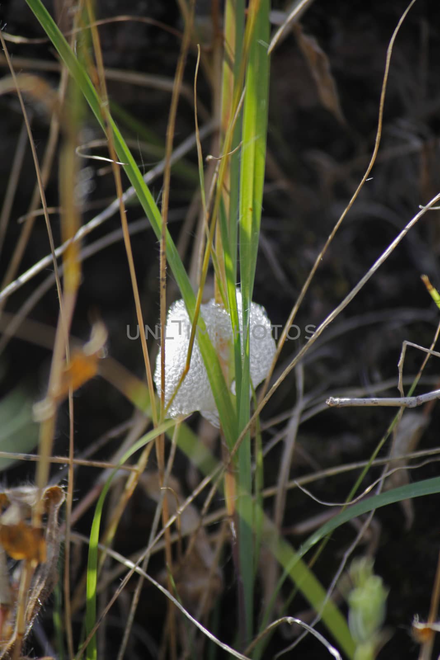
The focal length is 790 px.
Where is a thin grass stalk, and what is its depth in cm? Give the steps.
Position in the image: (69, 286)
Edges: (69, 651), (73, 88)
Span in the image = sqrt((73 - 69)^2 + (651 - 88)^2) = 563 px
Actual span: about 8.9 cm
Depth = focal length * actual span / span in the image = 790 * 8.9 / 563 = 12.5 cm
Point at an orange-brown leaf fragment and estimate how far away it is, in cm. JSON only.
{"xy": [77, 373], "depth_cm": 11.7}
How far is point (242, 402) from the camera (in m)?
0.168
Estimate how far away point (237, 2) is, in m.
0.168
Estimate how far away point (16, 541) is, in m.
0.136
